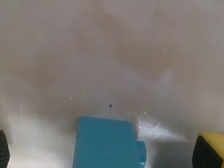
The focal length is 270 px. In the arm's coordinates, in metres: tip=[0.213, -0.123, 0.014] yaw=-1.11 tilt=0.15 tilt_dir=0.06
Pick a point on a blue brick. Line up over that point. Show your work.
Blue brick: pixel (105, 166)
Spot straight below the gripper: (99, 135)
Gap right in the image: about 0.001 m
Gap up in the image: about 0.006 m (as if seen from straight overhead; perspective puts the point's pixel below the landing spot)
Image right, in the arm's axes = (cos(yaw), sin(yaw)) = (cos(-1.11), sin(-1.11)) = (0.445, -0.896)
Image up, in the arm's axes = (-sin(yaw), cos(yaw)) = (0.896, 0.445)
Move = gap right * image right + gap up * image up = 0.001 * (0.445, -0.896) + 0.006 * (0.896, 0.445) = (0.006, 0.002) m
Target = tip + move = (0.213, -0.123) + (0.006, 0.002) = (0.219, -0.121) m
Length of the move = sqrt(0.006^2 + 0.002^2) = 0.006 m
Lined up to begin with (within 0.02 m)? 0.006 < 0.02, so yes
